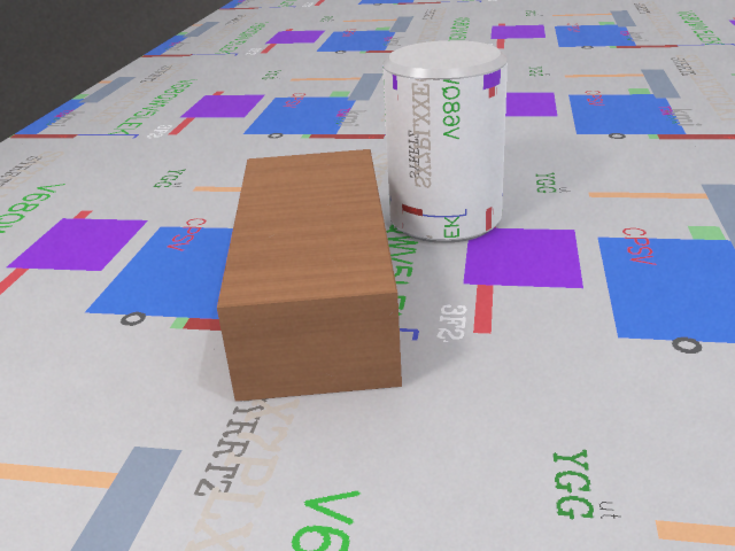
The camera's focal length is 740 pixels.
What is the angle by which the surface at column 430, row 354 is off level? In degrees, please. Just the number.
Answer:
0
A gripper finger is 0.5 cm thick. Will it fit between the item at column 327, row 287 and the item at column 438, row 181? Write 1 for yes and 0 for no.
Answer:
1
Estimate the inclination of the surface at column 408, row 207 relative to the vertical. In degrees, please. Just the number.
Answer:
0
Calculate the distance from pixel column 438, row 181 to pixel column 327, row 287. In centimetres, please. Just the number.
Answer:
14.5
